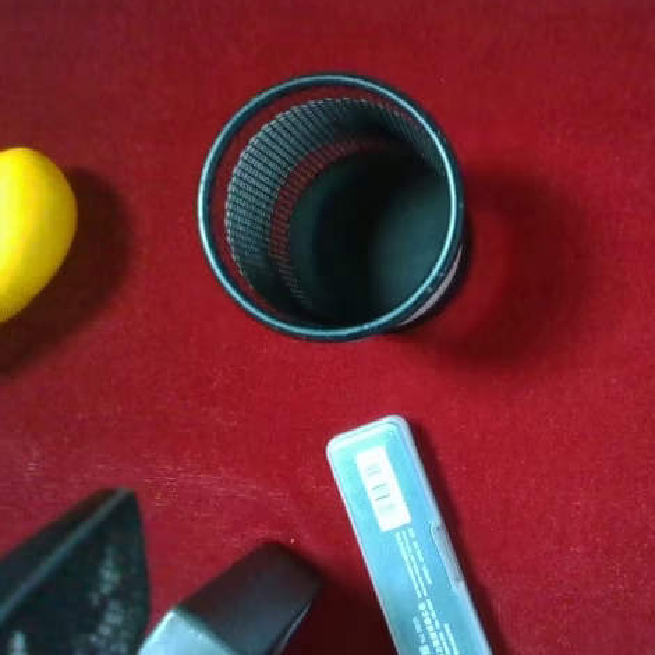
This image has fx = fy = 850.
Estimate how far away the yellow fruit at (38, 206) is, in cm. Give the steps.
Actual span ~ 5.8 cm
Opposite edges: (38, 152), (38, 291)
Apparent span = 291 - 152 = 139 px
Depth = focal length * actual span / apparent span = 850 * 5.8 / 139 = 35.5 cm
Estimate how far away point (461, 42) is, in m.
0.376
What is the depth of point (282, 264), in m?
0.348
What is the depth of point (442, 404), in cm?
37.0
